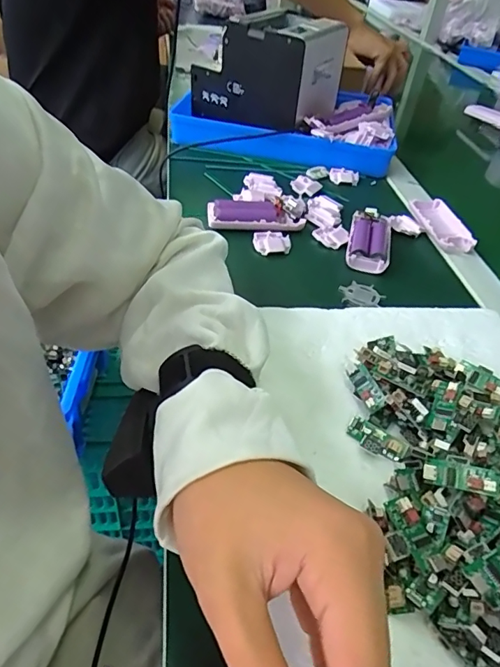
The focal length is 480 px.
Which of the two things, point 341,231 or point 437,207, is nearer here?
point 341,231

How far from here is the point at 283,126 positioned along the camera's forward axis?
0.659 meters

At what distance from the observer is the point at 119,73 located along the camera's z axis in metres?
0.884

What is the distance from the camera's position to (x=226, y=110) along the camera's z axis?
2.254ft

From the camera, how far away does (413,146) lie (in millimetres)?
1100

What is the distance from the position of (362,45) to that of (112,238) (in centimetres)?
73.8

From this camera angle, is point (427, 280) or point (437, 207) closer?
point (427, 280)

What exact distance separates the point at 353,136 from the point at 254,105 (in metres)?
0.142

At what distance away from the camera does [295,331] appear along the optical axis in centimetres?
39.3

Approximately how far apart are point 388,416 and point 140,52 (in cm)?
81.8

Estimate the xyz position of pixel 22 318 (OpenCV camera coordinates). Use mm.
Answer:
(-122, -8, 259)

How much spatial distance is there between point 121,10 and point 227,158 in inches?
15.55

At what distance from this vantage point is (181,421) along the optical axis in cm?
22.7

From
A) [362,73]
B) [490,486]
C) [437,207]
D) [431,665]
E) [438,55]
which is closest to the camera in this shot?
[431,665]

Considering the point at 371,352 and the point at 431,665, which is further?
the point at 371,352

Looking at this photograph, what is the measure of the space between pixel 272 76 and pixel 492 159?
0.459 meters

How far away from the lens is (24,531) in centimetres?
32.0

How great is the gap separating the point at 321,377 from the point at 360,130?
17.59 inches

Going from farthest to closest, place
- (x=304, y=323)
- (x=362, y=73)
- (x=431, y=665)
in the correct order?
(x=362, y=73) → (x=304, y=323) → (x=431, y=665)

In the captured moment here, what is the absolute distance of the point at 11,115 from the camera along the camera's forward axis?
9.25 inches

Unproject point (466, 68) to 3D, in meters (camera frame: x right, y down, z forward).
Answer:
(0.545, -0.668, 1.214)

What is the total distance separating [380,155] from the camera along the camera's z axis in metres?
0.649

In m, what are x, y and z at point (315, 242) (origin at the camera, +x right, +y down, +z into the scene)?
(0.071, -0.098, 0.523)
